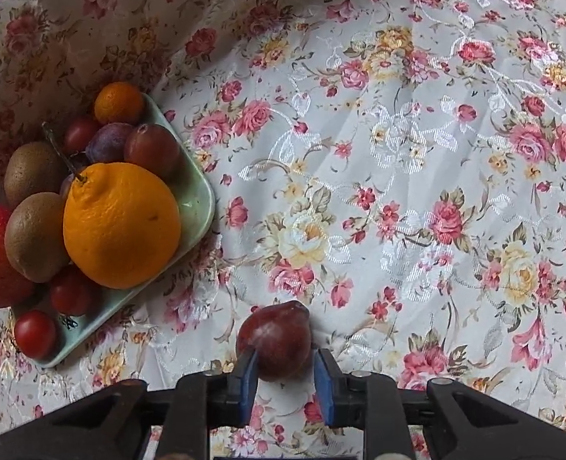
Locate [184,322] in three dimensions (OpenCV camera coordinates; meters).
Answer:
(-0.057, 0.053, 0.204)

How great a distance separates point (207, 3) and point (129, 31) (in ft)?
0.19

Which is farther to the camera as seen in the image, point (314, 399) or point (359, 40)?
point (359, 40)

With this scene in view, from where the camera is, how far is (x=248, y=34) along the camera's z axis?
0.25m

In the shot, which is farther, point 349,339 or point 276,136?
point 276,136

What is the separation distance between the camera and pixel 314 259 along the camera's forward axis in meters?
0.20

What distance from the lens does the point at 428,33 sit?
0.747ft

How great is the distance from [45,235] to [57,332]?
0.08 metres

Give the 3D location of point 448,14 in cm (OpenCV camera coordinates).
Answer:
(12.6, -17.1, 23.0)

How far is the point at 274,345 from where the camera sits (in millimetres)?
139

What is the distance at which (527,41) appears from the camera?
0.682 ft

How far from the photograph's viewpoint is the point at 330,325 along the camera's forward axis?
18.4 centimetres

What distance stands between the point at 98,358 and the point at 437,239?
0.718 feet

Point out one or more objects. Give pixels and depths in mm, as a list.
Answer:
- dark red plum [275, 340]: 139 mm

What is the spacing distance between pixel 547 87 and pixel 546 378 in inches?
7.46

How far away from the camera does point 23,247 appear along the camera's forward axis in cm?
17.0

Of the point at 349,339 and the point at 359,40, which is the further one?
the point at 359,40

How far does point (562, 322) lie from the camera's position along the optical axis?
15.5cm
